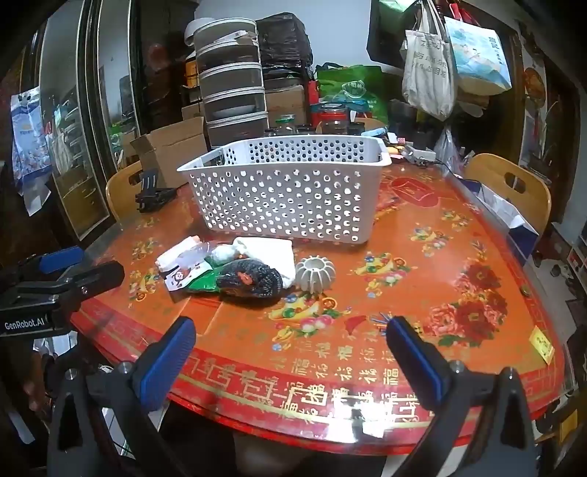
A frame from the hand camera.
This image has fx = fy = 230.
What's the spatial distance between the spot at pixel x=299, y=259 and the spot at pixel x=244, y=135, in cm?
52.8 centimeters.
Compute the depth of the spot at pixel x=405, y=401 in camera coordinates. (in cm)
14.0 centimeters.
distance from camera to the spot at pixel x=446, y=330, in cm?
18.4 centimeters.
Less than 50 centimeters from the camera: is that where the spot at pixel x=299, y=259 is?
Yes.
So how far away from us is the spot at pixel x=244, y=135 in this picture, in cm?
63.4 centimeters.
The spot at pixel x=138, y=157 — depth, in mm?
1399 millimeters.
